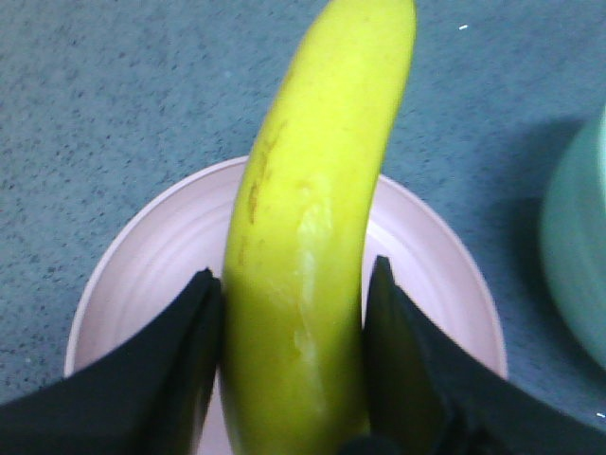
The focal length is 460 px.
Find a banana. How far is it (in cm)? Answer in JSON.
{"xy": [294, 392], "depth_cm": 10.6}
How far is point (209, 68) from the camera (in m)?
0.299
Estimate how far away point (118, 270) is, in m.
0.211
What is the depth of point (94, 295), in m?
0.200
